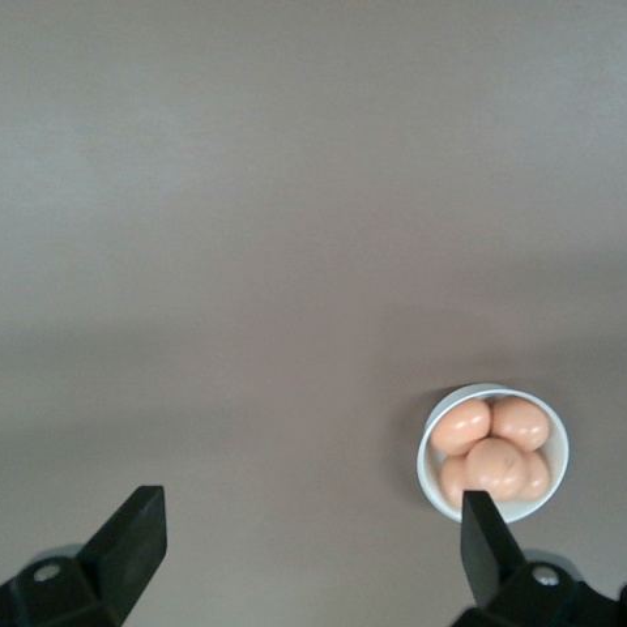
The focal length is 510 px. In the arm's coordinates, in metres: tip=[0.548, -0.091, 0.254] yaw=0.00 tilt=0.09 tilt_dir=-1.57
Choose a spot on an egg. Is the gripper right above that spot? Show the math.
Egg: at (465, 425)
Spot straight below the gripper: (334, 325)
Offset right in the image ≈ 0.102 m
Offset up in the image ≈ -0.072 m
Image right, in the arm's axes = (cos(yaw), sin(yaw)) = (cos(0.00), sin(0.00)) = (1.000, 0.000)
Image up, in the arm's axes = (-sin(yaw), cos(yaw)) = (0.000, 1.000)
Move = offset right × image right + offset up × image up = 0.102 × (1.000, 0.000) + (-0.072) × (0.000, 1.000) = (0.102, -0.072) m
Goal = tip + move = (0.548, -0.091) + (0.102, -0.072) = (0.650, -0.163) m
Distance to move = √(0.102² + (-0.072)²) = 0.125 m
Lined up (within 0.02 m)? 0.125 ≥ 0.02, so no
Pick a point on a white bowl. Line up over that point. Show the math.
White bowl: at (554, 450)
Spot straight below the gripper: (334, 325)
Offset right in the image ≈ 0.178 m
Offset up in the image ≈ -0.099 m
Image right, in the arm's axes = (cos(yaw), sin(yaw)) = (cos(0.00), sin(0.00)) = (1.000, 0.000)
Image up, in the arm's axes = (-sin(yaw), cos(yaw)) = (0.000, 1.000)
Move = offset right × image right + offset up × image up = 0.178 × (1.000, 0.000) + (-0.099) × (0.000, 1.000) = (0.178, -0.099) m
Goal = tip + move = (0.548, -0.091) + (0.178, -0.099) = (0.726, -0.190) m
Distance to move = √(0.178² + (-0.099)²) = 0.204 m
Lined up already (within 0.02 m)? 0.204 ≥ 0.02, so no
